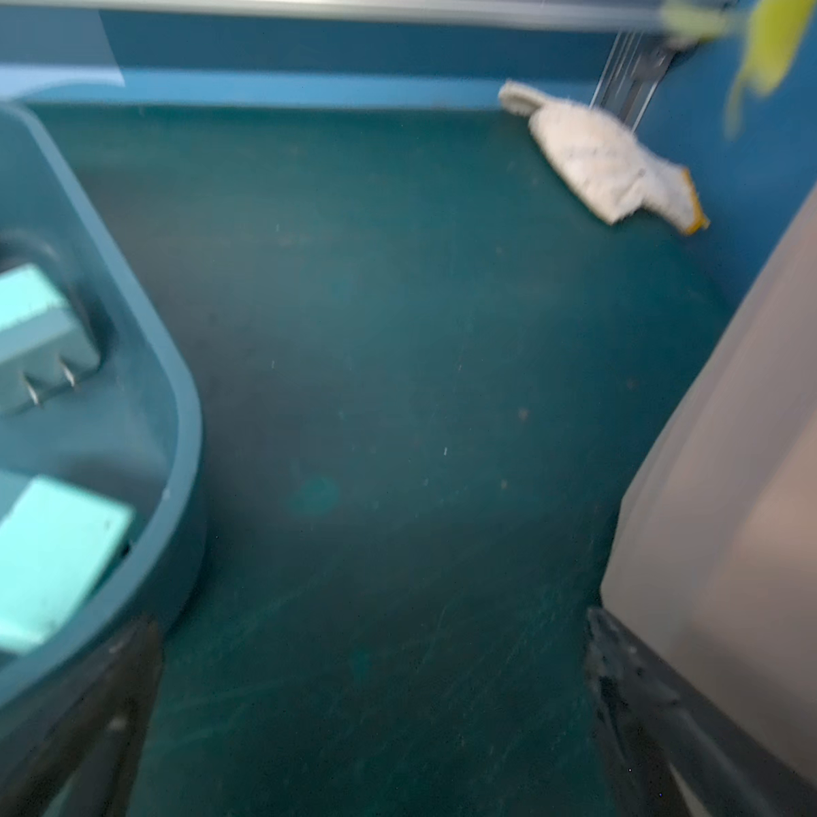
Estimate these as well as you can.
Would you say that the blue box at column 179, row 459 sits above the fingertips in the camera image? yes
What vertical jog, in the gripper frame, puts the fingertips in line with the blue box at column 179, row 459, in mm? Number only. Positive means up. 21
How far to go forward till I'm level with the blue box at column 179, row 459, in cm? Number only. 3.5
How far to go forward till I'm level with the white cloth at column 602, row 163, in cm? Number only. 30.9
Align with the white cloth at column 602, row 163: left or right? right
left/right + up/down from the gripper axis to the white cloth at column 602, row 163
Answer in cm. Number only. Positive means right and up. 16.7, 7.6
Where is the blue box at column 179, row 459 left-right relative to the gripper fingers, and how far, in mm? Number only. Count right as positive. -52
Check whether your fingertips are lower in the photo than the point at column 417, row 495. yes
